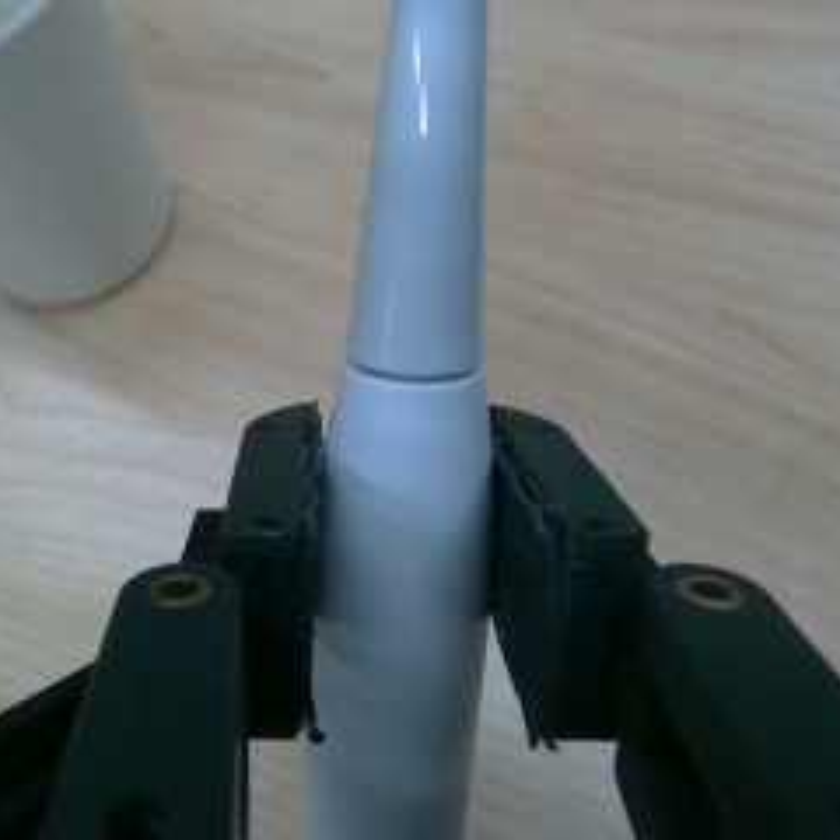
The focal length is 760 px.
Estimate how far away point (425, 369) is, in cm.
8.5
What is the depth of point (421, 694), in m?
0.091
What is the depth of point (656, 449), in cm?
20.9
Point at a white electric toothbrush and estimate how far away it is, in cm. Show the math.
Pixel: (400, 607)
Endpoints: (335, 416), (488, 424)
Size in the image = √((488 − 335)² + (424 − 416)²) = 153 px
Real size ≈ 1.8 cm
Depth = focal length × real size ÷ size in the image = 760 × 1.8 ÷ 153 = 8.9 cm
